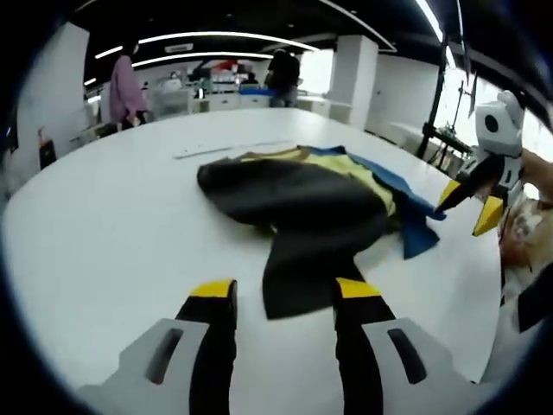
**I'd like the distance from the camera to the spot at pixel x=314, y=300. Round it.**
Approx. 5 inches

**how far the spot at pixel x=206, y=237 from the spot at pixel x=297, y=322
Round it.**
Approx. 5 inches

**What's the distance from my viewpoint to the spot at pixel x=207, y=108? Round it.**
Approx. 73 inches

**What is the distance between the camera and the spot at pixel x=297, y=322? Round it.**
Approx. 4 inches

